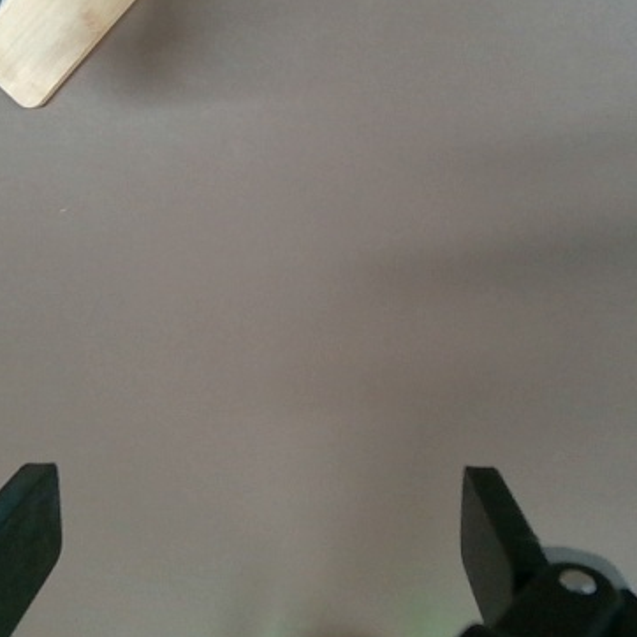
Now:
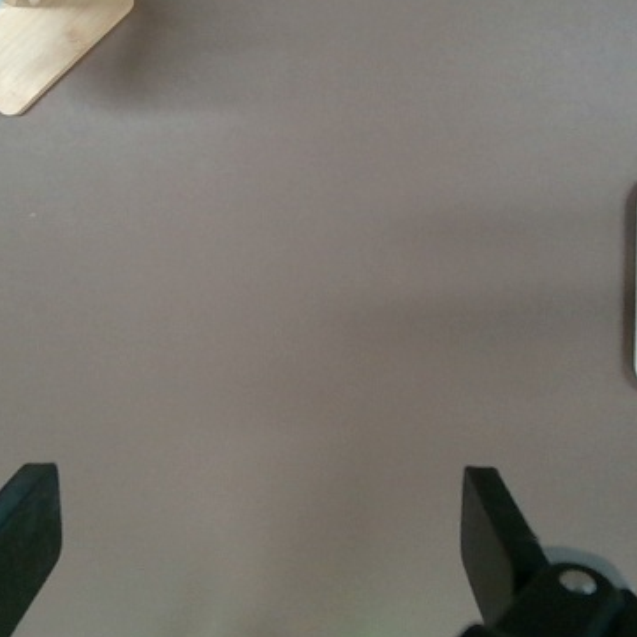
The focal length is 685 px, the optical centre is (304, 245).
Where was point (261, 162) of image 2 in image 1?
[297, 140]
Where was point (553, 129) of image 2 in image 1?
[615, 82]
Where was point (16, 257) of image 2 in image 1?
[50, 255]
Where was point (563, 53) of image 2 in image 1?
out of view
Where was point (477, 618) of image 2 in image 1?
on the gripper
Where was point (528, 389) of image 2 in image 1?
[596, 364]
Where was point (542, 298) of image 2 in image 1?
[608, 266]
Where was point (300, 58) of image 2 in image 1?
[332, 24]
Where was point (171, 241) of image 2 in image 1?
[208, 229]
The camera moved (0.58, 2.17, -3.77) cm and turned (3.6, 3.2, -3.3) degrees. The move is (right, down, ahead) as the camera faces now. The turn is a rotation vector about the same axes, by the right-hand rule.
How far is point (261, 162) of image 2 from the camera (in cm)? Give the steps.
Same point in image 1: (297, 140)
Lens distortion: small
Corrected for the turn = (297, 140) rotated by (-3.6, -3.2, 3.3) degrees = (264, 182)
Parallax in y = 182 - 162 = 20 px
Pixels from centre = 182 - 245 = -63 px
Depth = (focal length × move down - pixels from centre × move ahead) / parallax = (685 × 2.17 - (-63) × (-3.77)) / 20 = (1486.45 - 237.51) / 20 = 1248.94 / 20 = 62.4 cm
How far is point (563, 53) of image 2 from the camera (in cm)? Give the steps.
Same point in image 1: out of view, so can't triangulate
Estimated depth ≈ 62.6 cm
